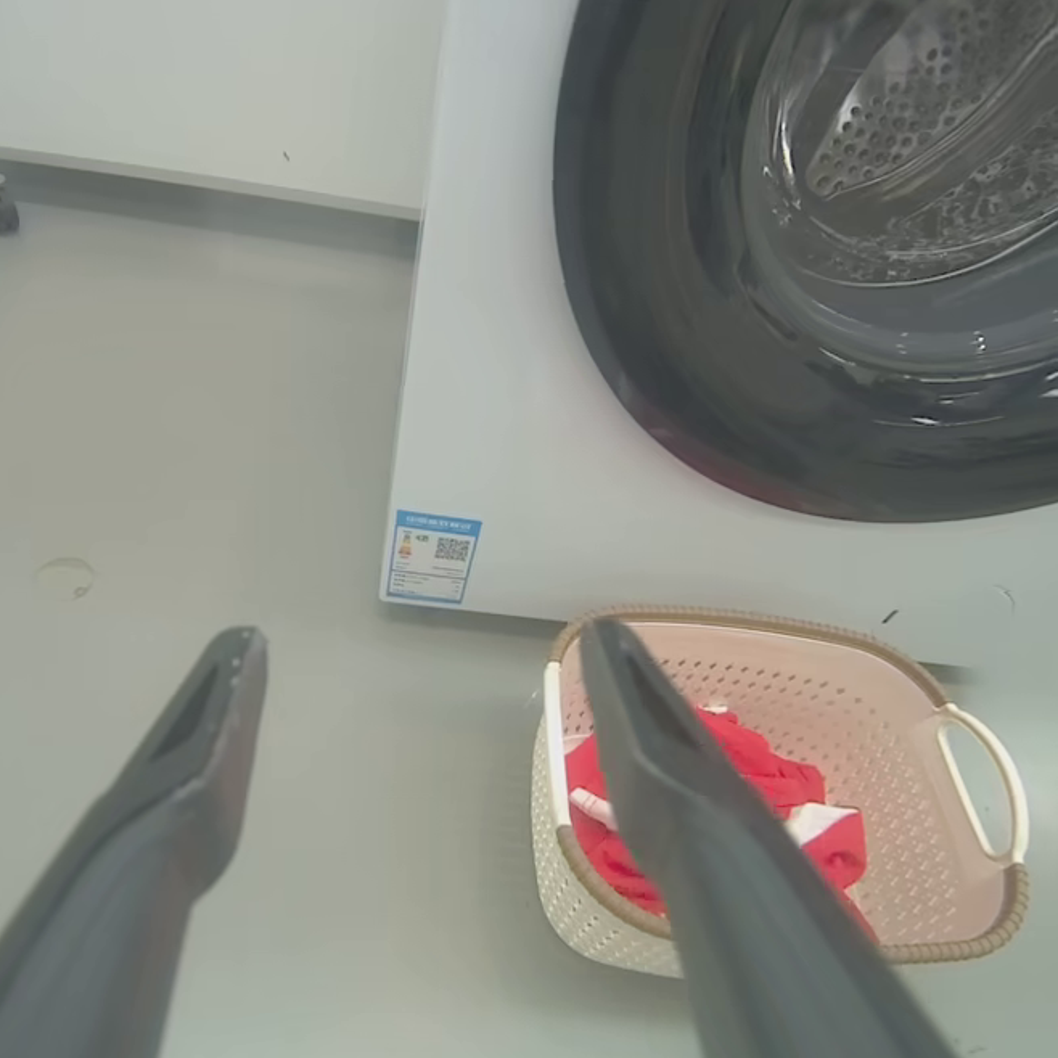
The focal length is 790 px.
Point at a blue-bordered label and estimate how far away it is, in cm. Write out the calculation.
Position in the image: (434, 542)
Endpoints: (392, 553), (471, 564)
Span in the image = sqrt((471 - 392)^2 + (564 - 553)^2) = 80 px
Physical span: about 6.7 cm
Distance = focal length * physical span / span in the image = 790 * 6.7 / 80 = 66.2 cm
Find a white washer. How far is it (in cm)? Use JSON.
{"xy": [557, 518], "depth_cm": 61.2}
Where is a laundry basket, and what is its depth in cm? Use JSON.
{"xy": [843, 703], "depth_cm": 61.7}
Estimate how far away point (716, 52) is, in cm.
35.0
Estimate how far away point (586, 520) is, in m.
0.61
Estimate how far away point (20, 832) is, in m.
0.55
